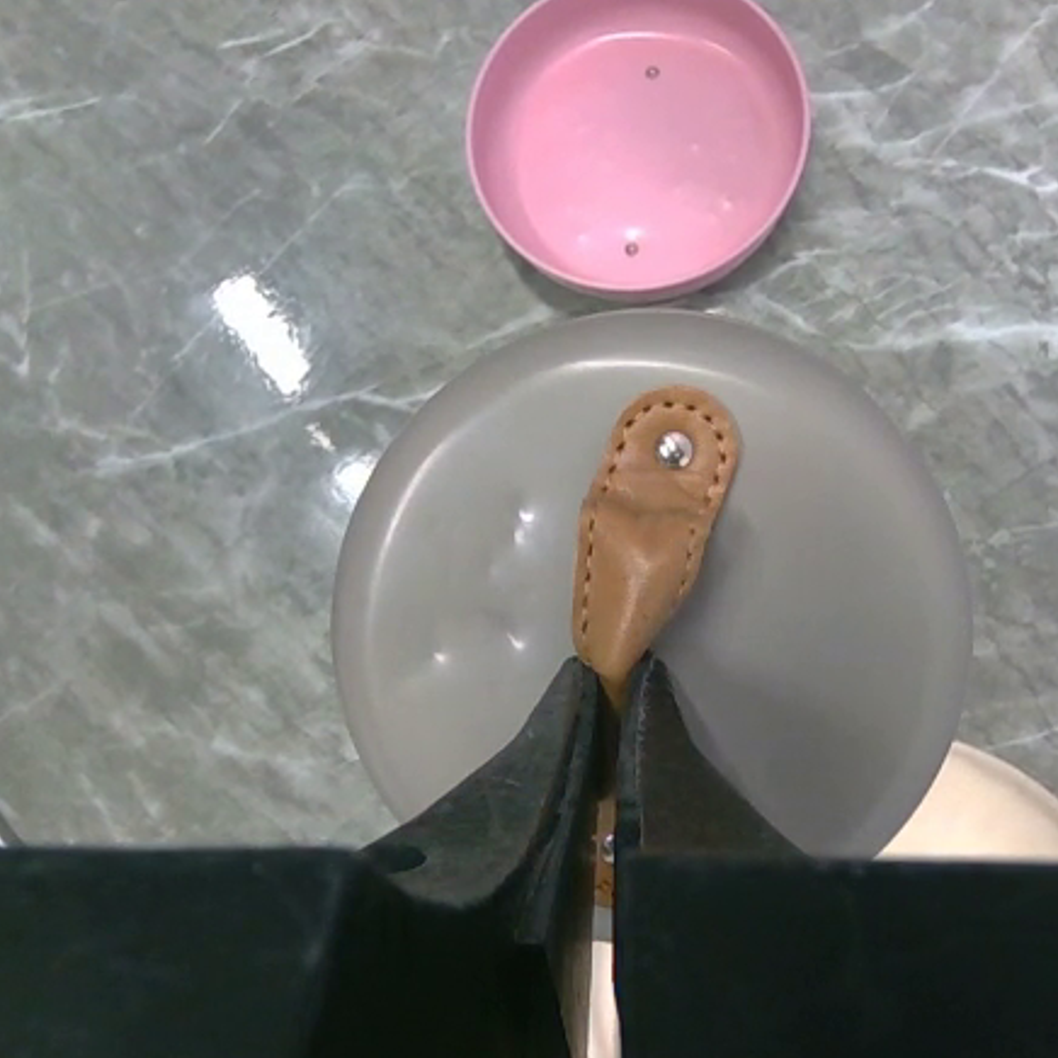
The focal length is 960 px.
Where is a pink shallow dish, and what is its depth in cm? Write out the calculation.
Position in the image: (639, 110)
Endpoints: (469, 141), (806, 141)
Apparent span = 806 - 469 = 337 px
Physical span ≈ 11.2 cm
Depth = focal length × physical span / apparent span = 960 × 11.2 / 337 = 31.9 cm
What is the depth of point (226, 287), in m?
0.35
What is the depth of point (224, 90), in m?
0.34
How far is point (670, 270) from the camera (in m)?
0.32
